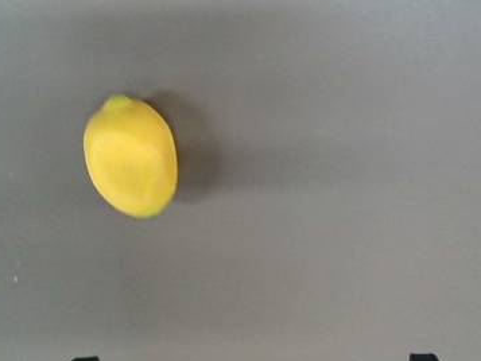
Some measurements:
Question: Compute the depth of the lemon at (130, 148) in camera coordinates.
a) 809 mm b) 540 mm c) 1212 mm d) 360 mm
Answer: d) 360 mm

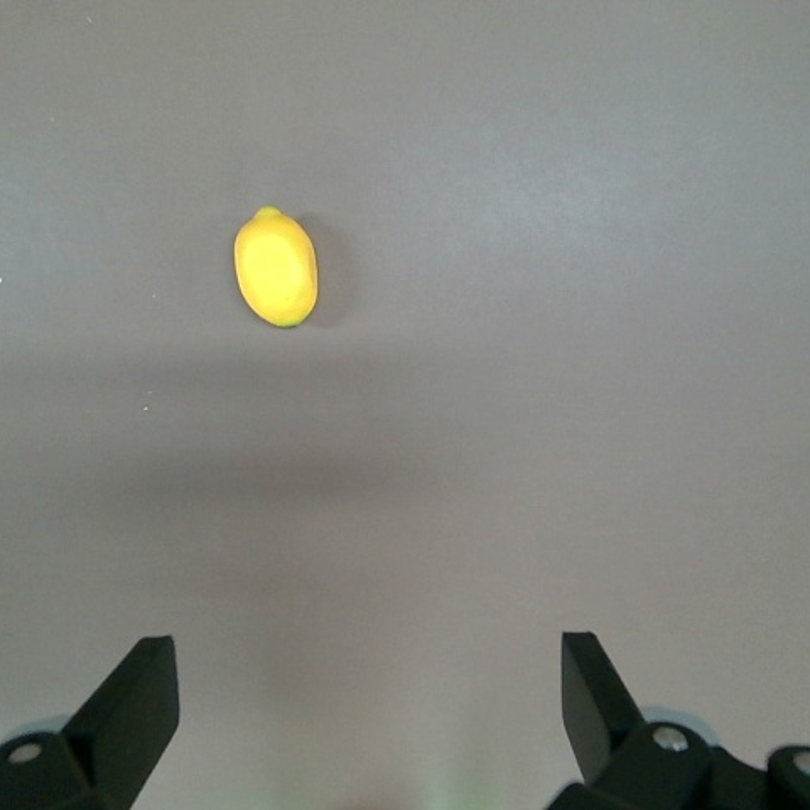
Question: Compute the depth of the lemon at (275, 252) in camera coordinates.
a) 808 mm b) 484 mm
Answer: b) 484 mm

